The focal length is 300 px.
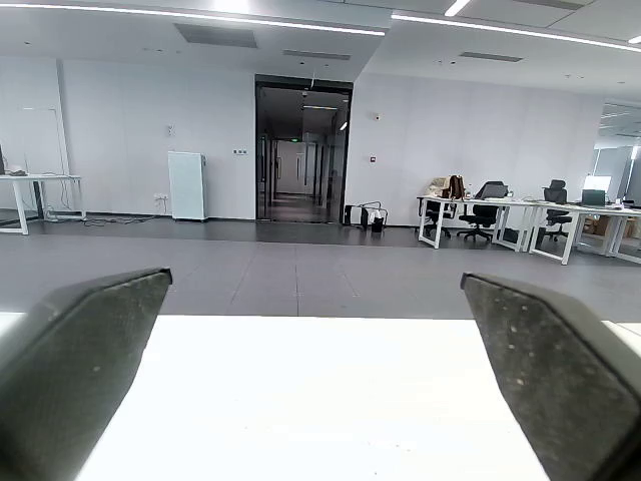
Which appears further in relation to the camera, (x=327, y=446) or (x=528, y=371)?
(x=327, y=446)

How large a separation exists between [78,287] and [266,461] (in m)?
0.20

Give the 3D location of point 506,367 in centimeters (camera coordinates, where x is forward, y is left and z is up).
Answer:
(7.6, -4.7, -2.7)

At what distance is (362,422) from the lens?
25.2 cm

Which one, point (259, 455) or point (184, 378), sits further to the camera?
point (184, 378)

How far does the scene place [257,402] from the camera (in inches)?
10.51

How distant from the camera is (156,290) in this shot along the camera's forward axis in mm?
89

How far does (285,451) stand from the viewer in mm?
221

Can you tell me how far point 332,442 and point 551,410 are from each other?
20.4 centimetres

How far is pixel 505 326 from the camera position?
7.6 centimetres

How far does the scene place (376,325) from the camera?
16.50 inches

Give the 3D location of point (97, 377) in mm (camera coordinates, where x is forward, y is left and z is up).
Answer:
(64, 47, -25)

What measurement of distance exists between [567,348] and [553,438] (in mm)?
20

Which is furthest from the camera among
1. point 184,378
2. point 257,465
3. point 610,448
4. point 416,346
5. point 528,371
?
point 416,346

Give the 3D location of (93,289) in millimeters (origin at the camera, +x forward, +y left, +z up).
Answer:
(65, 48, -7)

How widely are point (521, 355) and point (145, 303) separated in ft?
0.32

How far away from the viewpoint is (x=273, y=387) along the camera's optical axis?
28.6 centimetres

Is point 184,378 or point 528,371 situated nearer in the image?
point 528,371

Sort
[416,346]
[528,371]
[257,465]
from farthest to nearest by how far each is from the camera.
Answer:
[416,346], [257,465], [528,371]

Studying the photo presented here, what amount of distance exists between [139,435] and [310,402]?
0.13 metres

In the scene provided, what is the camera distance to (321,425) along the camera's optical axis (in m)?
0.25

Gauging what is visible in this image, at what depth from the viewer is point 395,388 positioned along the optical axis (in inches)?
11.68

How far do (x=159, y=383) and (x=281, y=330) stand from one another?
0.15 metres
